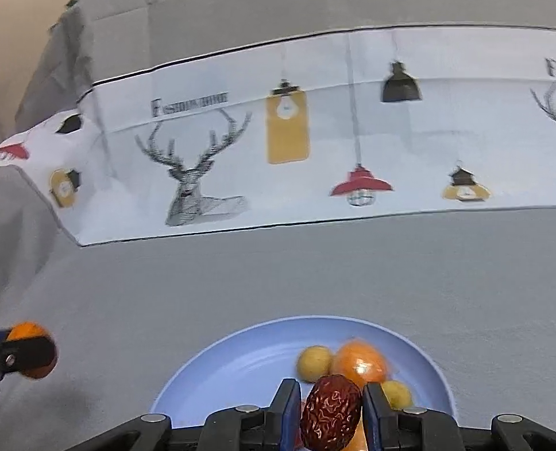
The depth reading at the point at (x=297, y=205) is 571 mm.
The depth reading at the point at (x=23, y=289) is 502 mm.
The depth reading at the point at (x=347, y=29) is 600 mm.
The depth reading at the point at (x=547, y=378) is 247 mm.
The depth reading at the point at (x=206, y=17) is 642 mm.
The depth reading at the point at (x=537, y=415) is 223 mm.
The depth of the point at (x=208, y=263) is 494 mm.
